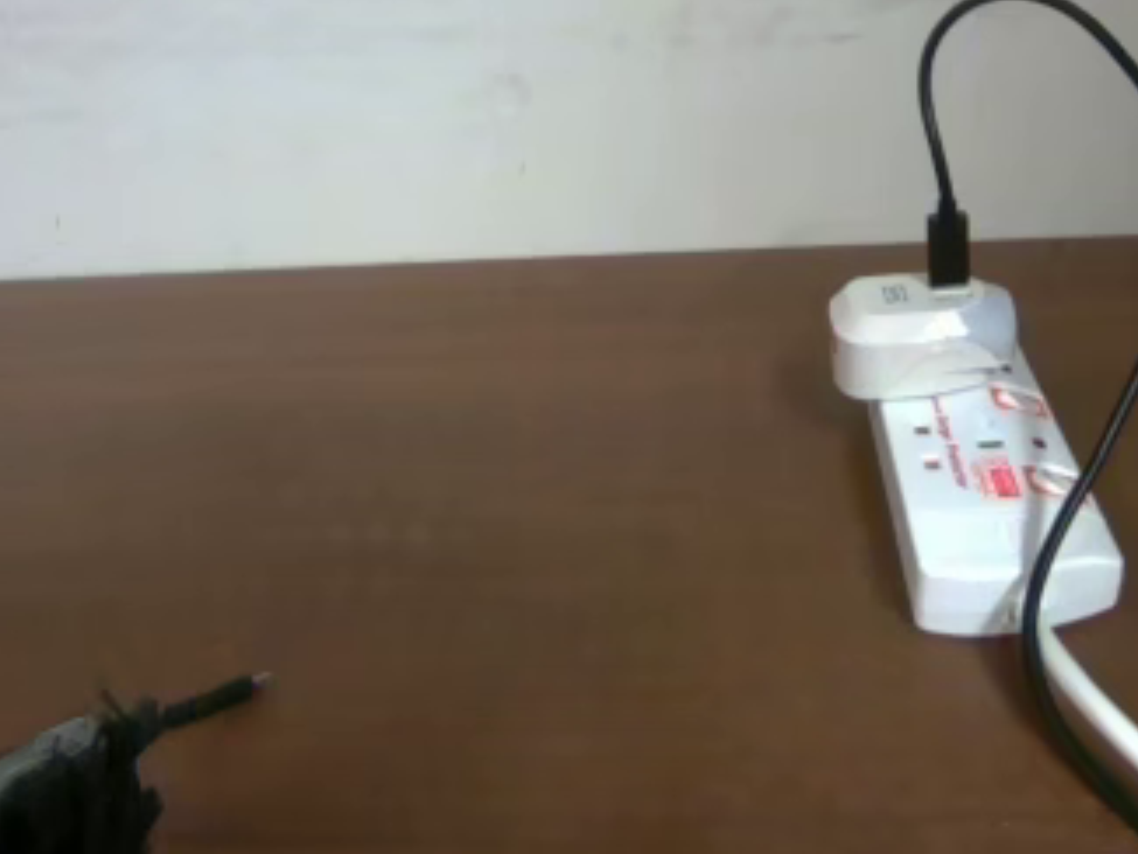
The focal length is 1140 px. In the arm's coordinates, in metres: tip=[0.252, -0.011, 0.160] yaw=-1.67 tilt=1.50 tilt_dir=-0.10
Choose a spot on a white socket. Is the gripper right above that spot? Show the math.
White socket: pixel (989, 488)
Where the gripper would land: below the picture
Offset right in the picture ≈ 0.088 m
Offset up in the picture ≈ 0.245 m
Picture right, in the arm's axes = (cos(yaw), sin(yaw)) = (cos(-1.67), sin(-1.67)) = (-0.099, -0.995)
Picture up, in the arm's axes = (-sin(yaw), cos(yaw)) = (0.995, -0.099)
Move = offset right × picture right + offset up × picture up = 0.088 × (-0.099, -0.995) + 0.245 × (0.995, -0.099) = (0.235, -0.112) m
Goal = tip + move = (0.252, -0.011) + (0.235, -0.112) = (0.487, -0.123) m
Length of the move = √(0.235² + (-0.112)²) = 0.260 m
Lined up (within 0.02 m)? 0.260 ≥ 0.02, so no
